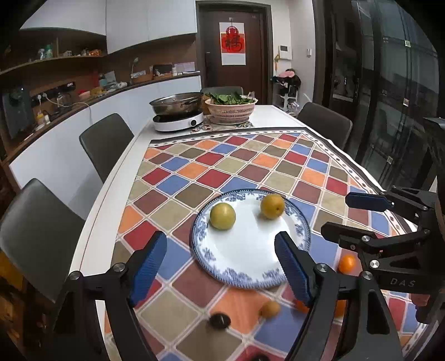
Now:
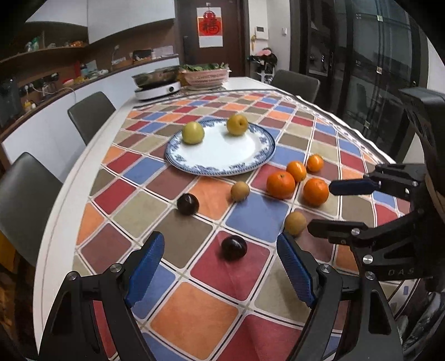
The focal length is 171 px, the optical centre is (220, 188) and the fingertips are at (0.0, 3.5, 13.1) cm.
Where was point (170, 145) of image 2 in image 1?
[196, 230]
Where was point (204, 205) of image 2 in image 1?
[234, 318]
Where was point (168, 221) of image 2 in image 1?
[199, 332]
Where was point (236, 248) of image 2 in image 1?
out of view
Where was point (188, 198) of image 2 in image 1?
[221, 319]
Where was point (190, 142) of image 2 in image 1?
[220, 229]
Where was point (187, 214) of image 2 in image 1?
[218, 328]
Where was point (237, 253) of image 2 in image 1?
out of view
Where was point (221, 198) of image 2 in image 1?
[251, 312]
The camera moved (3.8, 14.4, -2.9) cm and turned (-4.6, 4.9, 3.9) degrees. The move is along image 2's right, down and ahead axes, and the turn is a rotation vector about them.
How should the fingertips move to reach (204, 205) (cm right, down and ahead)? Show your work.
Same point in image 1: (234, 318)
Lens distortion: too large to triangulate
Estimated depth ≈ 23.4 cm
Right of the camera = (x − centre x) × depth ÷ focal length = (204 − 220) × 23.4 ÷ 171 = -2.2 cm
Down from the camera = (y − centre y) × depth ÷ focal length = (205 − 188) × 23.4 ÷ 171 = 2.3 cm
Offset = (right, down, depth) − fingertips = (-2.2, 2.3, 23.4) − (0.0, 3.5, 13.1) = (-2.2, -1.2, 10.3) cm
Between the fingers? no
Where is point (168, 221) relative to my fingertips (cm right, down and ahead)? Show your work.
Same point in image 1: (199, 332)
Lens distortion: too large to triangulate
Estimated depth ≈ 21.8 cm
Right of the camera ≈ -7.0 cm
Down from the camera ≈ 4.4 cm
Offset = (right, down, depth) − fingertips = (-7.0, 4.4, 21.8) − (0.0, 3.5, 13.1) = (-7.0, 0.9, 8.7) cm
Between the fingers? no
